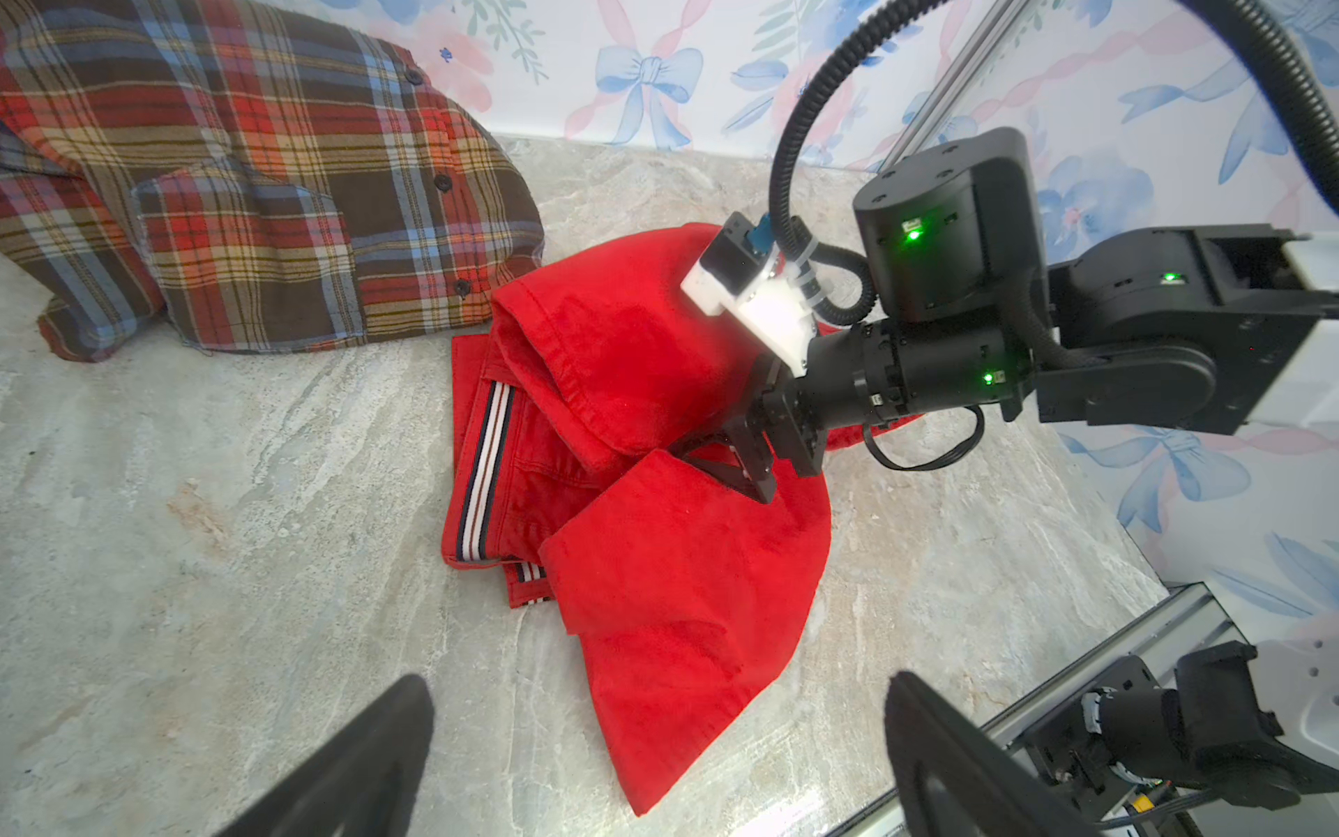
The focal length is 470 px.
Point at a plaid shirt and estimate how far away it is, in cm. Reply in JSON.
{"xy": [244, 176], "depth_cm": 31.0}
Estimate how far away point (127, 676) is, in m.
0.26
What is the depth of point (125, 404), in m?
0.32
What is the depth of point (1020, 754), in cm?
40.0
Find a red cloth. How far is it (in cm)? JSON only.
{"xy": [681, 570], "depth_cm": 29.4}
